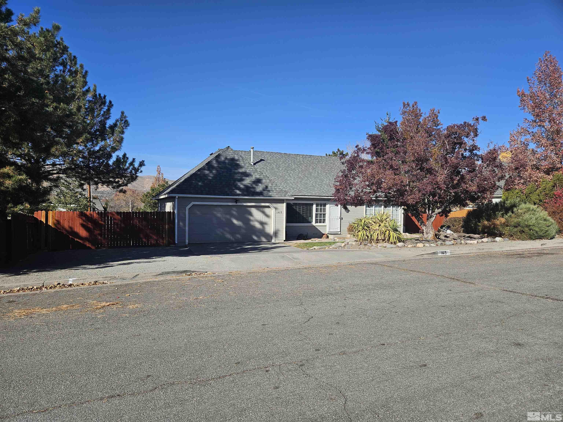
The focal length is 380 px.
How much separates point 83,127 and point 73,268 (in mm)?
7364

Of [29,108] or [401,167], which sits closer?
[29,108]

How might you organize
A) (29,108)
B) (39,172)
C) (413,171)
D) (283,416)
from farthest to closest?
(413,171) > (39,172) > (29,108) > (283,416)

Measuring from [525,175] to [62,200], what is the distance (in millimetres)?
35636

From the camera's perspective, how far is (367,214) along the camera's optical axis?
1000 inches

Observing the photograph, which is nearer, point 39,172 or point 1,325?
point 1,325

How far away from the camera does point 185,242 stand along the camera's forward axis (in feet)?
65.3

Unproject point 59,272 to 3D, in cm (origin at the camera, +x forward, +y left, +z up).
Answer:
(1123, 651, -182)

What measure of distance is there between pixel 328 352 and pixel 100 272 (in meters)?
8.78

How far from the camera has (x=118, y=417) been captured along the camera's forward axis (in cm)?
346

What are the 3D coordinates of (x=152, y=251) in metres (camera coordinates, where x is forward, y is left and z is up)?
(16.81, 5.64, -1.77)

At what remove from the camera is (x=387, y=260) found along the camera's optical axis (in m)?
13.8

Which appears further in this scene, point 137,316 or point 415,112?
point 415,112

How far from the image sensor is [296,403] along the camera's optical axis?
12.1ft

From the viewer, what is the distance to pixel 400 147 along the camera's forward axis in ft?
56.7

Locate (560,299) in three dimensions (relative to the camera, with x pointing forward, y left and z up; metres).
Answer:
(7.36, -5.36, -1.71)

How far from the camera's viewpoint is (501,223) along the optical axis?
2052 cm

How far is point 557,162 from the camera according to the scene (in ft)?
90.3

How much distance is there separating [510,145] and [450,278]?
26.1m

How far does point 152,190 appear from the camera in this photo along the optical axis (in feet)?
116

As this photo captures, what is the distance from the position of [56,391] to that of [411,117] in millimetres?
16884

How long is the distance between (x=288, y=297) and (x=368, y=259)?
22.5ft

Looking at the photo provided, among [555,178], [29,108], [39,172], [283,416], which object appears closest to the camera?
[283,416]
